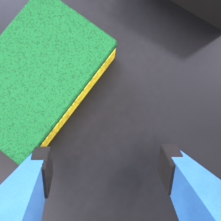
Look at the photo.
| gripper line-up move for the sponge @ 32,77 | 43 millimeters to the left, 43 millimeters up |
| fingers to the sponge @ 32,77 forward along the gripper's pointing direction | 26 millimeters |
